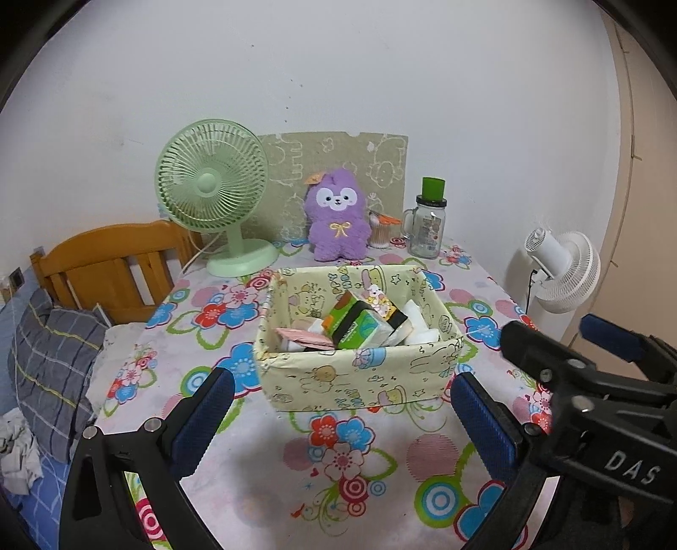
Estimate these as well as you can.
The purple plush toy is approximately 12.6cm in width.
The direct distance between the purple plush toy at (334, 201) and the green desk fan at (212, 169) works out to 27.5cm.
Between the purple plush toy and the green desk fan, the more distant from the lens is the purple plush toy.
The depth of the pale yellow cartoon-print fabric box is 22.8cm.
